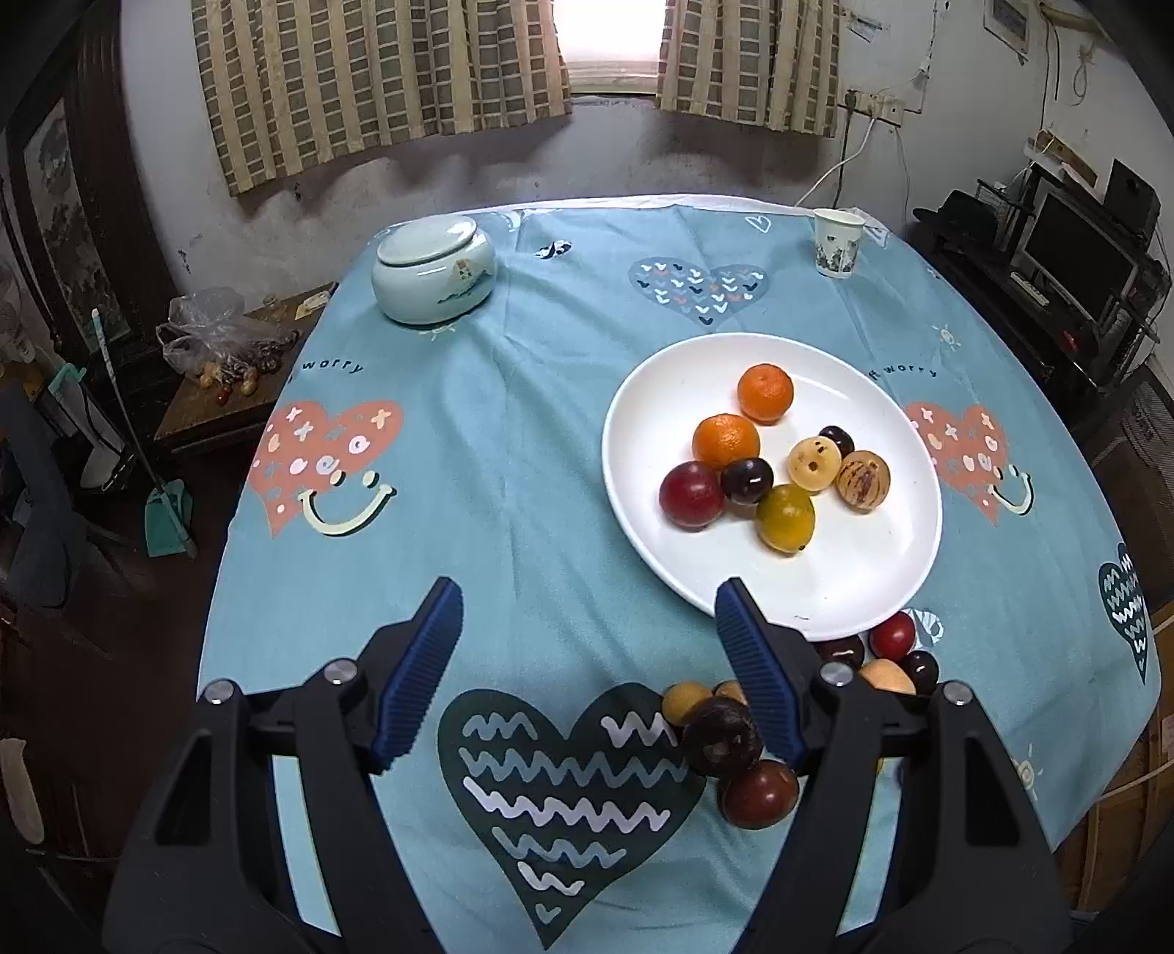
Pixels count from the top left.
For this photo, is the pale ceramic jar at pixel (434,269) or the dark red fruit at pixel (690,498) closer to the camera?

dark red fruit

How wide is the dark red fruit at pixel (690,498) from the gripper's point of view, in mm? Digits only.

37

